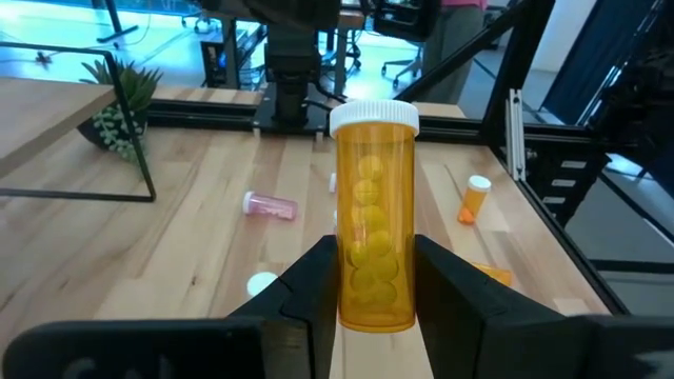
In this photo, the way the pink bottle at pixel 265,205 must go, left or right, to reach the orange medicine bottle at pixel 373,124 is right.
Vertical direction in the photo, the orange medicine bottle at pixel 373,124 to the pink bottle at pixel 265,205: down.
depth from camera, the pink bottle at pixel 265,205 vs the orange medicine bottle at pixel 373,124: farther
